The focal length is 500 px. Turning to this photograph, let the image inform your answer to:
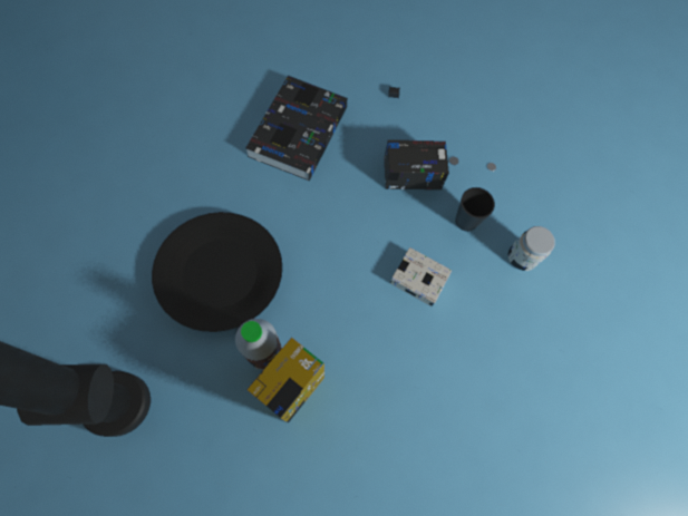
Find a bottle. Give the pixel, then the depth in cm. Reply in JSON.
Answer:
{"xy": [258, 342], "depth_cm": 77.2}

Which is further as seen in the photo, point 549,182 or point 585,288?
point 549,182

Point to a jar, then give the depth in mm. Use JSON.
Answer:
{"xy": [531, 247], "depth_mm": 911}

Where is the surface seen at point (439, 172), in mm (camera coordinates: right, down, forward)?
(192, -172, 987)

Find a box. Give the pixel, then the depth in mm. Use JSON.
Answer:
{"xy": [288, 380], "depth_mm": 743}

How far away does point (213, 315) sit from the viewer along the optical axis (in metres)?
0.93

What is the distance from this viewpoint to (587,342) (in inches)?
37.28

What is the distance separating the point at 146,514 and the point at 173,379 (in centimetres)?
21.1

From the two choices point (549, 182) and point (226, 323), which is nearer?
point (226, 323)

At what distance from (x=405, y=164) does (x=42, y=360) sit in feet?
2.23

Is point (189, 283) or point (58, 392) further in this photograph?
point (189, 283)

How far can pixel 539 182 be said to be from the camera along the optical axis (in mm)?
1070

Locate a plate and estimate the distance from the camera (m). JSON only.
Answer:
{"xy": [216, 271], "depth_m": 0.970}

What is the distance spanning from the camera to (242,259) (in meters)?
0.98

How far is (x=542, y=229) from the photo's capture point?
0.93m

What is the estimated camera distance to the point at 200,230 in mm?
987

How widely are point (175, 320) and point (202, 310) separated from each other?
1.94 inches

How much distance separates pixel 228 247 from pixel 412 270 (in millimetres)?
359

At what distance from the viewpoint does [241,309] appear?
0.94m

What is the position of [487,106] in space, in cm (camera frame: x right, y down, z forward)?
(33.4, -35.2, 113.6)

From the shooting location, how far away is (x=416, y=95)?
1.14 meters
